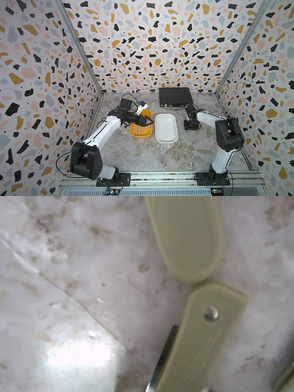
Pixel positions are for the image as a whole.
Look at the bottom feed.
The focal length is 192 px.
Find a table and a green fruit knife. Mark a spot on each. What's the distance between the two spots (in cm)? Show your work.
Table: at (14, 274), depth ≈ 7.6 cm
Green fruit knife: at (190, 361), depth ≈ 7.8 cm
Difference in the image plane ≈ 7.8 cm
Depth difference = 7.8 - 7.6 = 0.2 cm
Total distance = √(difference in the image plane² + depth difference²) = √(7.8² + 0.2²) = 7.8 cm
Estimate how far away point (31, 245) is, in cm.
7.3
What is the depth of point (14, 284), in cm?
7.8
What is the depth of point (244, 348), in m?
0.087
